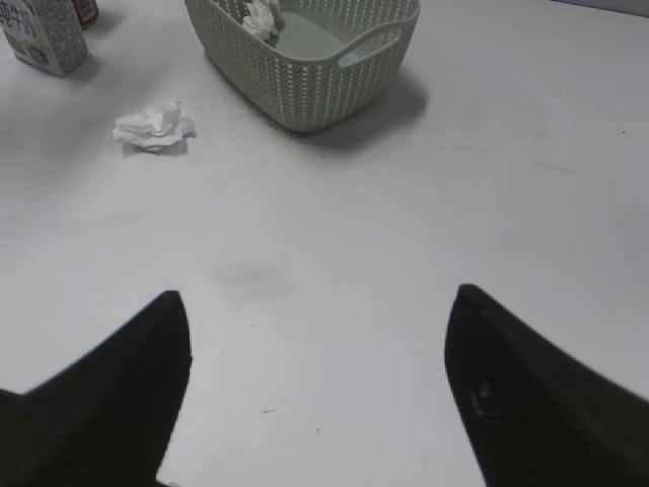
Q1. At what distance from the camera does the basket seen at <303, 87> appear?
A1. 385 mm.

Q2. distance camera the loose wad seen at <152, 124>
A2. 428 mm.

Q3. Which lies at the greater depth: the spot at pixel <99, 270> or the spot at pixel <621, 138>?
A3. The spot at pixel <621, 138>.

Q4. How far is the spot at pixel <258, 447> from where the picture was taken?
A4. 296 mm.

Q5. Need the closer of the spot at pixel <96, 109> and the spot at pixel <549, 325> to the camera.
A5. The spot at pixel <549, 325>.

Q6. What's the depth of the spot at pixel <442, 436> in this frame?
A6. 302 mm.

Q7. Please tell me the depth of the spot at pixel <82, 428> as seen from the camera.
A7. 69 mm.

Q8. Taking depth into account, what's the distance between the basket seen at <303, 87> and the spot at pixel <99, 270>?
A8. 202 mm.

